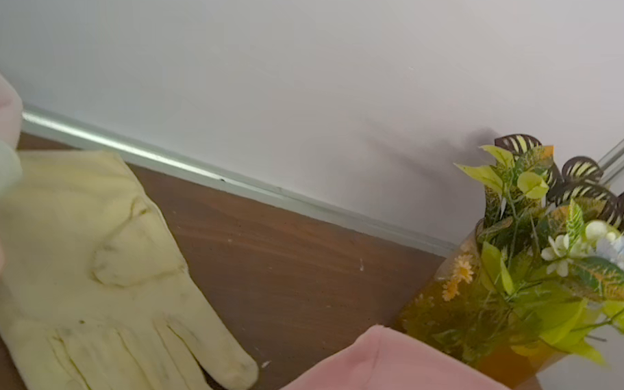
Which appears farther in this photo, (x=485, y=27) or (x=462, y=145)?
(x=462, y=145)

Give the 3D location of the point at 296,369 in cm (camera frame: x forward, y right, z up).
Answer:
(43.9, -1.1, -15.1)

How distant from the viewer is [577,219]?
1.171 feet

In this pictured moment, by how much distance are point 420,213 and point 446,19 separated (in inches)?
10.69

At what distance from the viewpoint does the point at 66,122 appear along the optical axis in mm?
503

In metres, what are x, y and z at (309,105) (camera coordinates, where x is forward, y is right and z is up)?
(0.518, 0.004, 0.087)

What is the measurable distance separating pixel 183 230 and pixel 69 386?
0.562ft

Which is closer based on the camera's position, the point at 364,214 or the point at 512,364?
the point at 512,364

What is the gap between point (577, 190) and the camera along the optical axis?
45.4cm

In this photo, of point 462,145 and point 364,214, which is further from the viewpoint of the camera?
point 364,214

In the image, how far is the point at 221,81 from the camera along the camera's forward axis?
495 millimetres

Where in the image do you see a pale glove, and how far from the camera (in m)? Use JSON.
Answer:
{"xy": [110, 280], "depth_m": 0.403}

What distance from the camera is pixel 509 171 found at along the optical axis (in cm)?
41.0

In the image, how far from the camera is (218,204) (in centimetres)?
53.3

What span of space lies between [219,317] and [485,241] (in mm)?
250

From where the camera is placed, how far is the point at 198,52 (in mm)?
474

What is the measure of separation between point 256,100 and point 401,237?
11.04 inches

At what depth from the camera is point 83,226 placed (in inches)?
16.76
